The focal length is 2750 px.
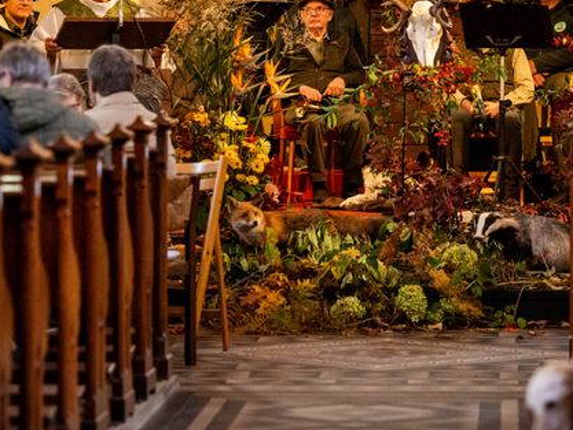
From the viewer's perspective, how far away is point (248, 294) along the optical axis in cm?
1297

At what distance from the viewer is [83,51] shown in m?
14.3

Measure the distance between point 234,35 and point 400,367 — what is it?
3.62 metres

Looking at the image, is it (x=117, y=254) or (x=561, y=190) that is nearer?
(x=117, y=254)

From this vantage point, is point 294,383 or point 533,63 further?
point 533,63

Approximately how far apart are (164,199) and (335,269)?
9.47ft

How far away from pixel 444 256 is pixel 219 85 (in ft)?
5.41

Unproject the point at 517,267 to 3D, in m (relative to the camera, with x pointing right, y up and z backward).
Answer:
(1.11, -0.25, -13.23)

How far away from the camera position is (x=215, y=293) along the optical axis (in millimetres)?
13052

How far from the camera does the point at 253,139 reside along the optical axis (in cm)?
1415

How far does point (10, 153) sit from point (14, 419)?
1.01 m

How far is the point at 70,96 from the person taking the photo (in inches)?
434

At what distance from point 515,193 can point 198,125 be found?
11.0 ft

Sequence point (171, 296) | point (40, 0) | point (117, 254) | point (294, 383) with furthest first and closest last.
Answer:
point (40, 0), point (171, 296), point (294, 383), point (117, 254)

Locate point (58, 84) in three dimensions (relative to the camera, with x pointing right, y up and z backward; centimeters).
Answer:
(-92, 53, -1113)

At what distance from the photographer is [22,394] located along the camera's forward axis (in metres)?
6.79

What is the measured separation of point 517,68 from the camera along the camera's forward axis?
677 inches

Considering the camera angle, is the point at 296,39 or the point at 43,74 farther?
the point at 296,39

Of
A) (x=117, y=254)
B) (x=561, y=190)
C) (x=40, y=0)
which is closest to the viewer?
(x=117, y=254)

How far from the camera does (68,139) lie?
734 centimetres

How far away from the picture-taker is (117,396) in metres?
8.58

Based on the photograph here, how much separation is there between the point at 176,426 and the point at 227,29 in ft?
17.6

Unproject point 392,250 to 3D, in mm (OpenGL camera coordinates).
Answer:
(517, -175, -13423)
